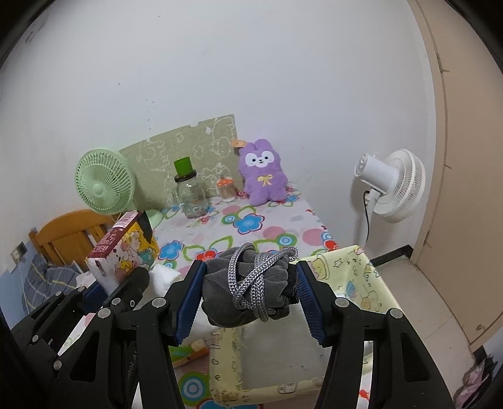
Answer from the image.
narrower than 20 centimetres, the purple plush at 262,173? yes
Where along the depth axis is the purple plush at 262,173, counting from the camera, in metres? 0.572 metres
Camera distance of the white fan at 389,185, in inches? 21.7 inches
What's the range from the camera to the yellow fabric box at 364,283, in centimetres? 20.1 centimetres
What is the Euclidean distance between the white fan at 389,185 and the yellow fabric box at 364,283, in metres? 0.531 metres
